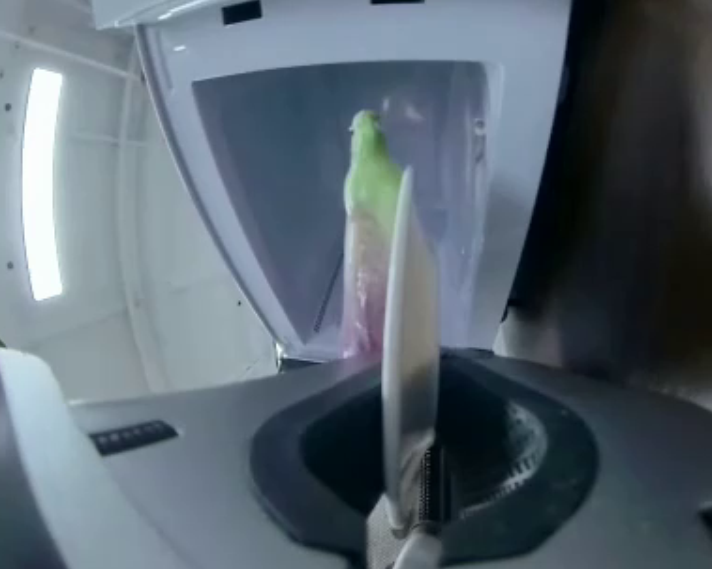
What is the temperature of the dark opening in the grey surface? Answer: The photo cannot show its temperature.
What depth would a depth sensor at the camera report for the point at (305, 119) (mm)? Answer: It's about 289 mm away.
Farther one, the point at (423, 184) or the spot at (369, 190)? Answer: I think the point at (423, 184).
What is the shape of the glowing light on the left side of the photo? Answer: The light is a long, narrow strip with a slight curve.
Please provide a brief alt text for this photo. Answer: A close-up view shows a pale, thin object held by a gripper above a dark opening in a grey surface, with a green and pinkish item behind it.
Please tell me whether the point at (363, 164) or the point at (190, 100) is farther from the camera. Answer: The point at (190, 100) sits farther back.
